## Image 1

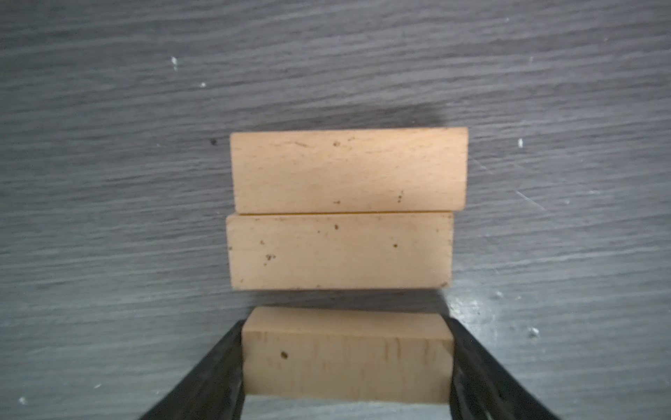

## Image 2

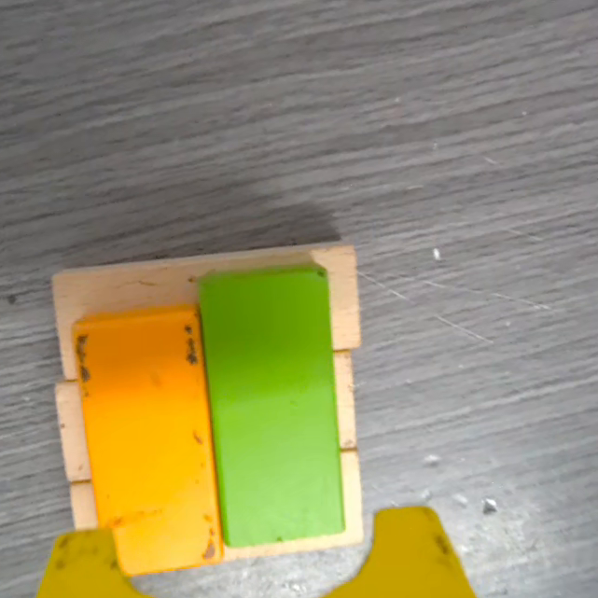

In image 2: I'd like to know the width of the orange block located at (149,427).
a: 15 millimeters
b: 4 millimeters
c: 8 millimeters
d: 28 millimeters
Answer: d
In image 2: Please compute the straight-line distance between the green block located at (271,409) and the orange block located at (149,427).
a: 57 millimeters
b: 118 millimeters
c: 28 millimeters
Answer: c
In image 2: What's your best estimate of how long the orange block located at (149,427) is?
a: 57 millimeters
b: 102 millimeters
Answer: a
